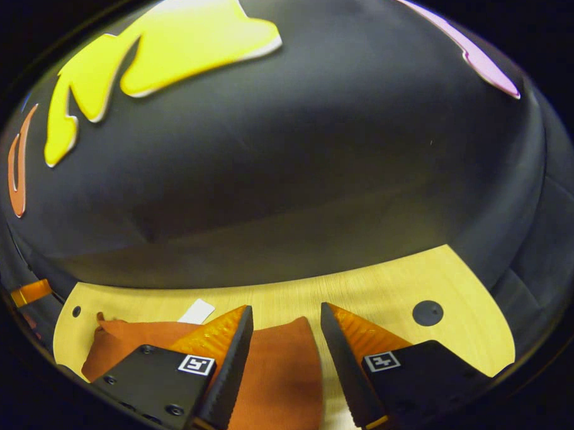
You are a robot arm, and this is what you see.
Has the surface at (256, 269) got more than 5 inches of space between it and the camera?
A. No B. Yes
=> B. Yes
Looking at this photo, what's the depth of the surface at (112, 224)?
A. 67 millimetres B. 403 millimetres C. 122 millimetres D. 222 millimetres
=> D. 222 millimetres
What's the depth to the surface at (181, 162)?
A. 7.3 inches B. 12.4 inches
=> A. 7.3 inches
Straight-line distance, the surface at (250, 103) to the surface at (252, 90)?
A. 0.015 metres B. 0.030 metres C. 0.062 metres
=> A. 0.015 metres
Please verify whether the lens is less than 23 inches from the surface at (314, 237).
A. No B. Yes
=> B. Yes
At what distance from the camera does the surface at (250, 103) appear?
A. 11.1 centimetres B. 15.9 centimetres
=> B. 15.9 centimetres
